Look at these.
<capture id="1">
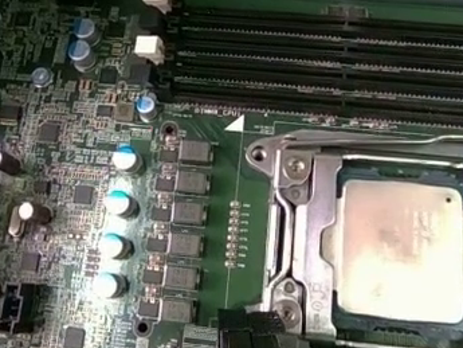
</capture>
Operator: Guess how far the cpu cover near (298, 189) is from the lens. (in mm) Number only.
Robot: 177
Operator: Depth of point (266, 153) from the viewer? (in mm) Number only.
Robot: 183
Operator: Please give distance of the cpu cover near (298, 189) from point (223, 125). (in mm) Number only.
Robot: 34
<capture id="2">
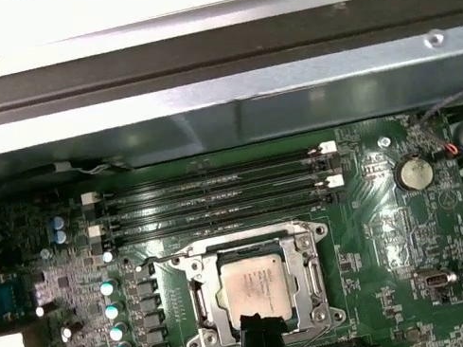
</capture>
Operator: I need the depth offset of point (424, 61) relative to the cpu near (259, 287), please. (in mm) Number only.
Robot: -134
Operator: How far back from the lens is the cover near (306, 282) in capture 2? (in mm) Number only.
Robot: 229
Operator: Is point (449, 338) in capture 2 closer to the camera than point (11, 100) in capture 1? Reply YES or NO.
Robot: NO
